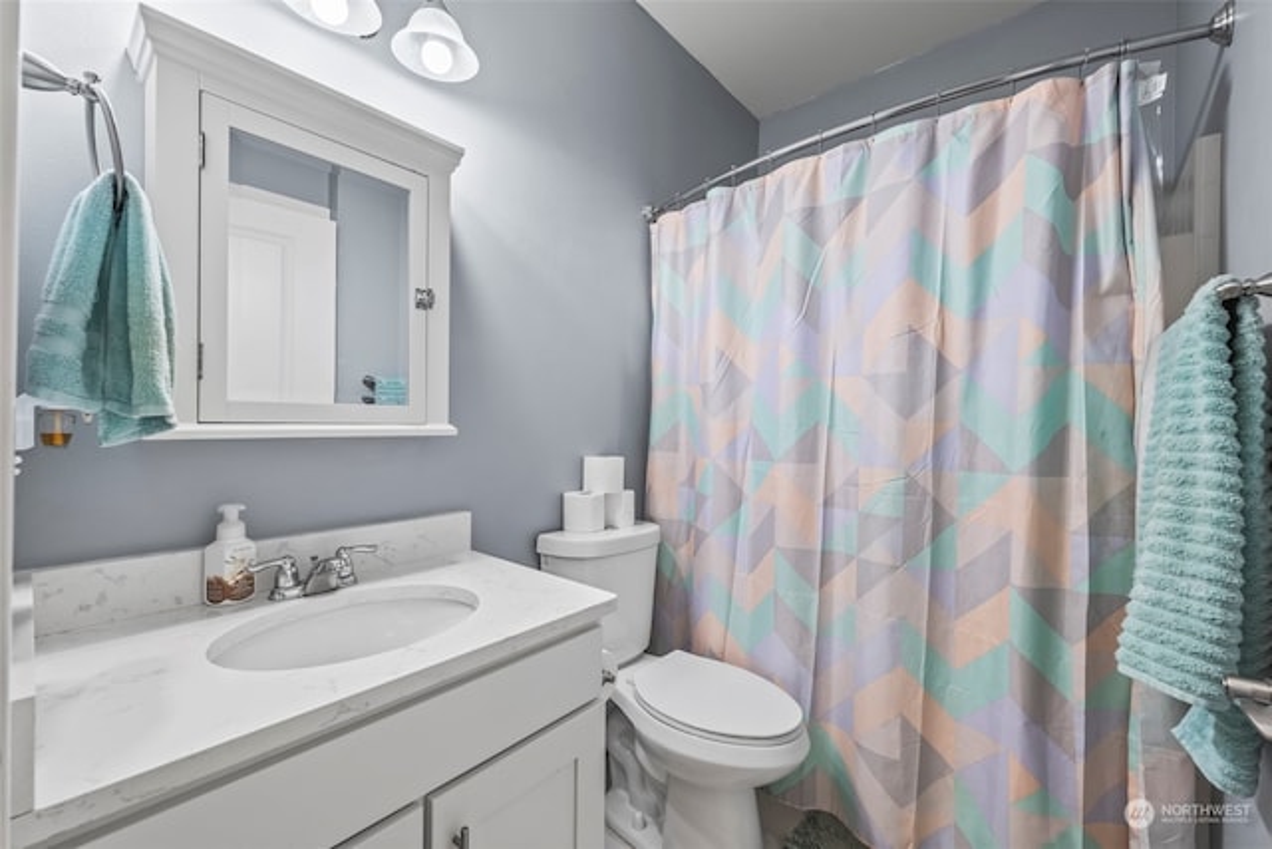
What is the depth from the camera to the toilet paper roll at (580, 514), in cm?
154.0
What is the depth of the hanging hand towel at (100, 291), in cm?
72.9
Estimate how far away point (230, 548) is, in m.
0.934
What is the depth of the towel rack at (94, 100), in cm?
69.6
